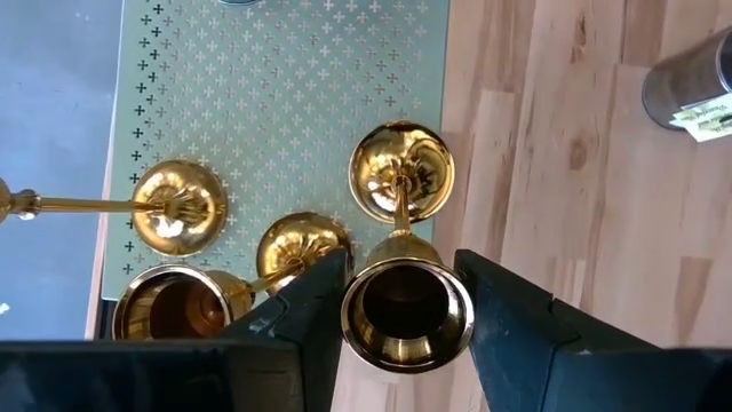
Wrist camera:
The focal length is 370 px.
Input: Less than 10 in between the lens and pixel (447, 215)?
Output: nope
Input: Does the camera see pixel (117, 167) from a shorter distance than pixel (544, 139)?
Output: yep
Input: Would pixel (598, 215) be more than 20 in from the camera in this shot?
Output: nope
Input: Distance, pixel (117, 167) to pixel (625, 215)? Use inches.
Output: 18.5
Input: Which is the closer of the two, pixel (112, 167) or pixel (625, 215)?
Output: pixel (112, 167)
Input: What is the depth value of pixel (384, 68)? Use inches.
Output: 9.9
